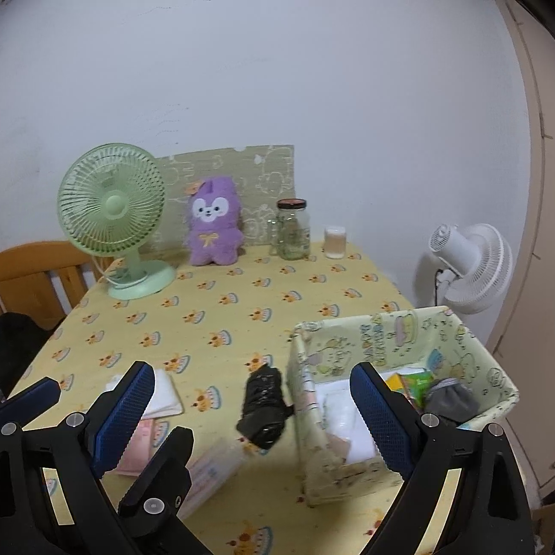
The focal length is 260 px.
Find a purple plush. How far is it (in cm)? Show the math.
Pixel: (214, 221)
Edge pixels: (189, 221), (239, 220)
Apparent size = √((239 - 189)² + (221 - 220)²) = 50 px
Actual size ≈ 12.2 cm
Depth = focal length · actual size / apparent size = 260 · 12.2 / 50 = 63.4 cm
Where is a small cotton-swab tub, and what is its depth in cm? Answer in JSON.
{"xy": [334, 243], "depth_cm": 61.5}
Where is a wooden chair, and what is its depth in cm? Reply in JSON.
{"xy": [27, 273], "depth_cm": 71.1}
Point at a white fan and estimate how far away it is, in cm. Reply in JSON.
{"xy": [467, 265], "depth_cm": 55.8}
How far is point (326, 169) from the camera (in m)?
0.64
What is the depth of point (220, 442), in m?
0.25
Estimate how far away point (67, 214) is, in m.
0.37
